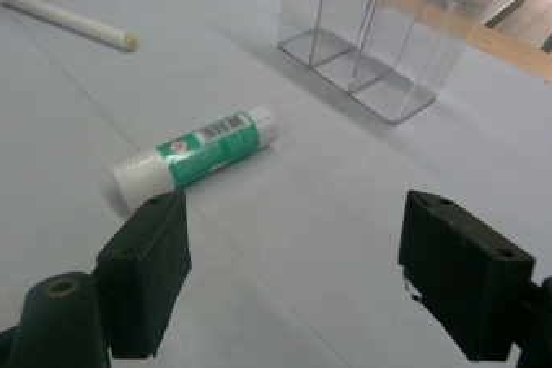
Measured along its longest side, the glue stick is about 3.9 in.
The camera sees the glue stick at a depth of 7.4 in.
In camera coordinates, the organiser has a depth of 9.3 in.
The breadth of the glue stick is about 1.0 in.
